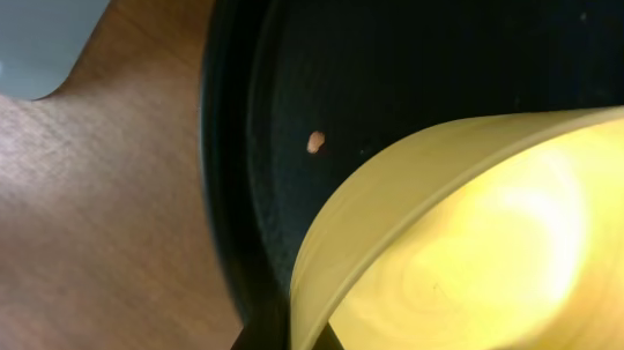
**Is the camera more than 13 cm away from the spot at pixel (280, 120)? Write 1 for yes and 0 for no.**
1

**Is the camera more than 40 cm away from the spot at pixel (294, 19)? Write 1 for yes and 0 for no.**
0

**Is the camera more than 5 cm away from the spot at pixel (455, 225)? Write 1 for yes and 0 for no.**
1

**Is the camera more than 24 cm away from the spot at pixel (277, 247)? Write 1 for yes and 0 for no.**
0

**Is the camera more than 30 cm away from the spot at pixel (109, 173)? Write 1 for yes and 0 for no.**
0

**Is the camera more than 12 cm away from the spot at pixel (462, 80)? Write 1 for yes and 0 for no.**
1

